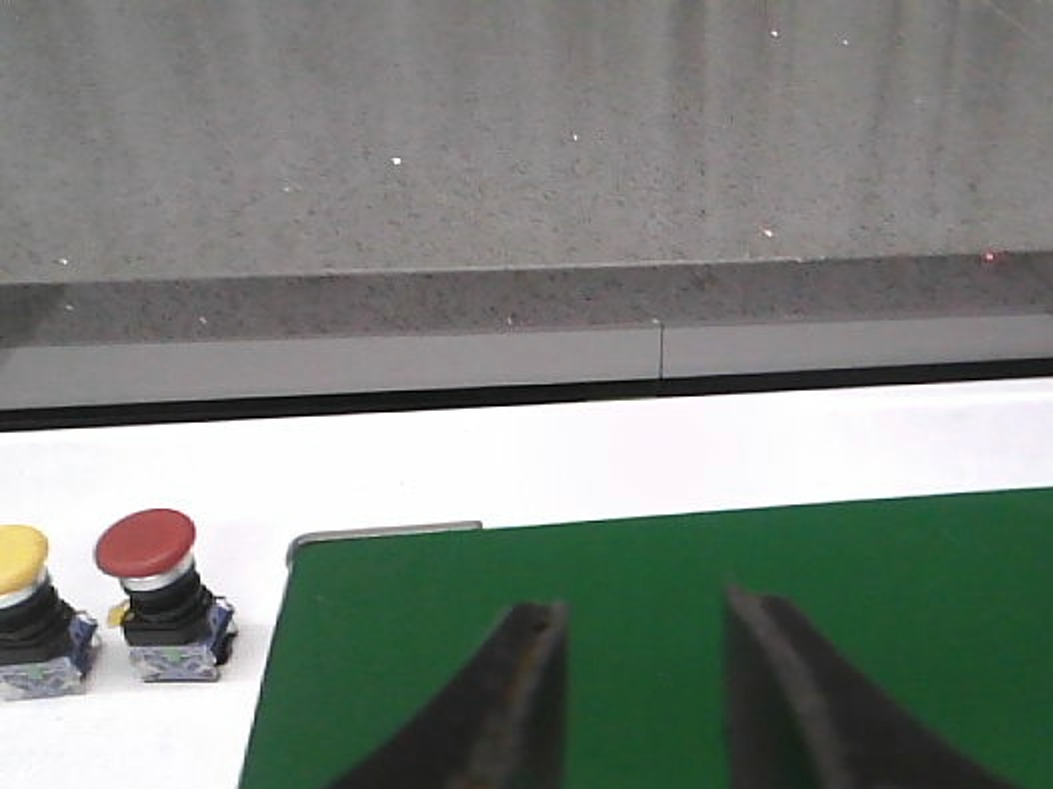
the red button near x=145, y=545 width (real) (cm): 3.7
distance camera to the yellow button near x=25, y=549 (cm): 40.1
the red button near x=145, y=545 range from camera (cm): 40.2
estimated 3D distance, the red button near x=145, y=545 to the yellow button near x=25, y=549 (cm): 4.8
